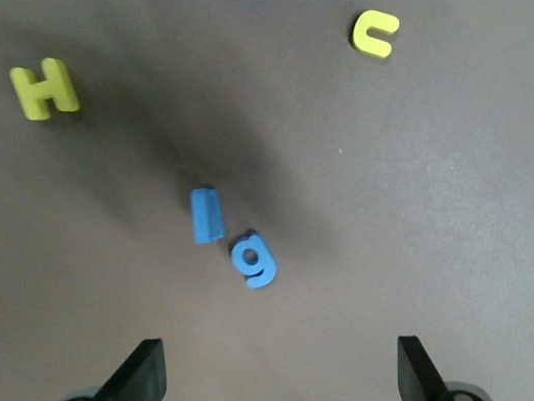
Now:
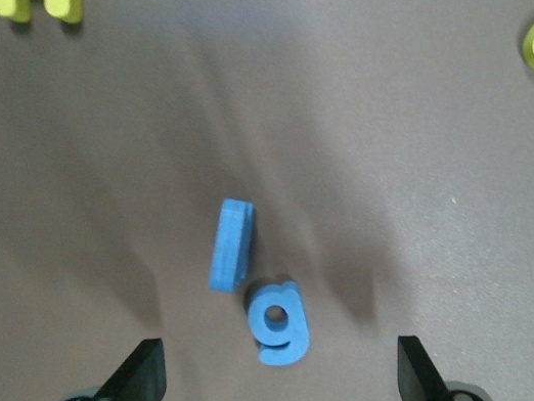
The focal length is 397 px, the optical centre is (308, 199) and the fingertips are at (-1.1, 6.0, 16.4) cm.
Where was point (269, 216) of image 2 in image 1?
[227, 194]
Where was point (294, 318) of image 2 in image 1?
[262, 254]
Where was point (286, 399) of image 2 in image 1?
[273, 308]
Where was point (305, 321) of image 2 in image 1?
[270, 254]
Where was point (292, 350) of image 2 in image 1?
[266, 274]
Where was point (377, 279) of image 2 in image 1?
[309, 218]
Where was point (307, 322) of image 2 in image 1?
[271, 255]
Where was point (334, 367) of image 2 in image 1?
[298, 280]
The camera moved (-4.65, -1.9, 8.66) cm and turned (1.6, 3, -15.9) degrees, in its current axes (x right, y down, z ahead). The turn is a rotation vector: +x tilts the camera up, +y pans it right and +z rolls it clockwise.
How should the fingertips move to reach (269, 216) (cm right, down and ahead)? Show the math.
Same point in image 1: (227, 194)
Lens distortion: small
Corrected for the turn = (227, 194) rotated by (-1.6, -3, 15.9) degrees = (208, 180)
Shift in x = 208 - 269 = -61 px
Pixels from centre = 208 - 308 = -100 px
Depth = (focal length × move right - pixels from centre × move ahead) / shift = (397 × (-4.65) - (-100) × 8.66) / (-61) = (-1846.05 - (-866)) / (-61) = -980.05 / (-61) = 16.1 cm
Right of the camera = (x - centre x) × depth / focal length = (269 - 308) × 16.1 / 397 = -1.6 cm
Down from the camera = (y - centre y) × depth / focal length = (216 - 199) × 16.1 / 397 = 0.7 cm
From the fingertips = (right, down, depth) - fingertips = (-1.6, 0.7, 16.1) - (-1.1, 6.0, 16.4) = (-0.5, -5.3, -0.3) cm
Would closing now pinch that exact spot? no
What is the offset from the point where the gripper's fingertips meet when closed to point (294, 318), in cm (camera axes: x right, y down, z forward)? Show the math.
Same point in image 1: (262, 254)
Lens distortion: small
Corrected for the turn = (262, 254) rotated by (-1.6, -3, 15.9) degrees = (226, 248)
Shift in y = 248 - 318 = -70 px
Pixels from centre = 248 - 199 = 49 px
Depth = (focal length × move down - pixels from centre × move ahead) / shift = (397 × (-1.9) - 49 × 8.66) / (-70) = (-754.3 - 424.34) / (-70) = -1178.64 / (-70) = 16.8 cm
Right of the camera = (x - centre x) × depth / focal length = (294 - 308) × 16.8 / 397 = -0.6 cm
Down from the camera = (y - centre y) × depth / focal length = (318 - 199) × 16.8 / 397 = 5.0 cm
From the fingertips = (right, down, depth) - fingertips = (-0.6, 5.0, 16.8) - (-1.1, 6.0, 16.4) = (0.5, -1.0, 0.4) cm
Would closing now pinch that exact spot? maybe
